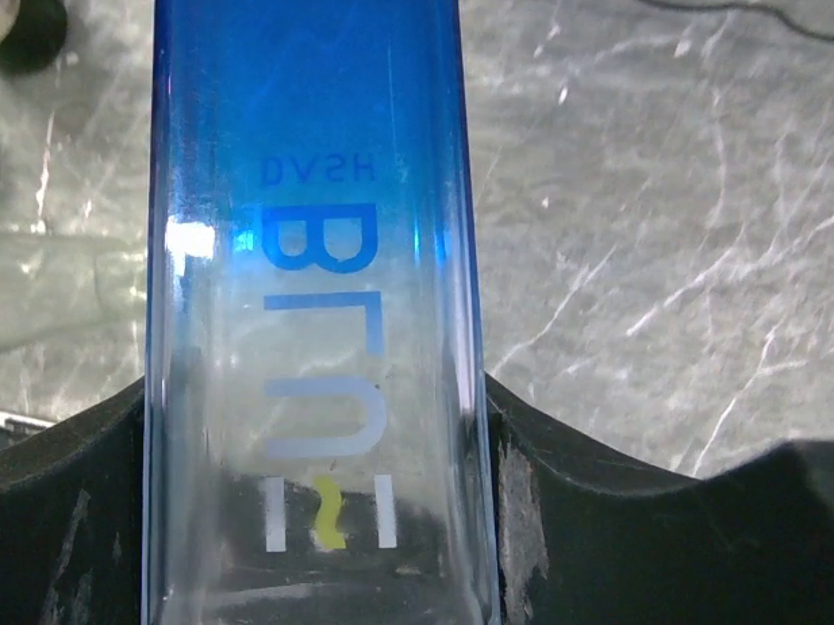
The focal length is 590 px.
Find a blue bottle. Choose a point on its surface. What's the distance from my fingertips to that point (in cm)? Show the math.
Where the fingertips would meet: pixel (331, 371), depth ≈ 14.9 cm
Blue bottle: pixel (321, 513), depth ≈ 9.4 cm
Ahead = object depth − fingertip depth = 9.4 − 14.9 = -5.5 cm
Right of the fingertips ≈ 0.0 cm
Down from the fingertips ≈ 1.6 cm
Straight-line distance = √(ahead² + right² + down²) = √((-5.5)² + 0.0² + 1.6²) = 5.7 cm
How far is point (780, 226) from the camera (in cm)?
35.7
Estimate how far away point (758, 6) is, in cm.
35.0
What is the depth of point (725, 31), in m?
0.353
